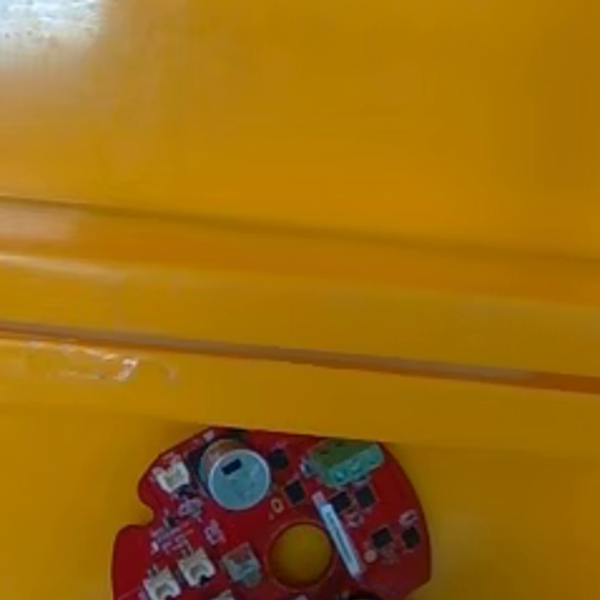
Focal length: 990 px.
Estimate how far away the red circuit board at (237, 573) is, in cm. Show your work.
True size ≈ 8.7 cm
Edge pixels: (115, 562), (412, 589)
Apparent size = sqrt((412 - 115)^2 + (589 - 562)^2) = 298 px
Distance from the camera = focal length * true size / apparent size = 990 * 8.7 / 298 = 28.9 cm
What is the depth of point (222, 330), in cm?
20.4
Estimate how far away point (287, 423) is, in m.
0.209
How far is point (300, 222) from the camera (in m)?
0.261
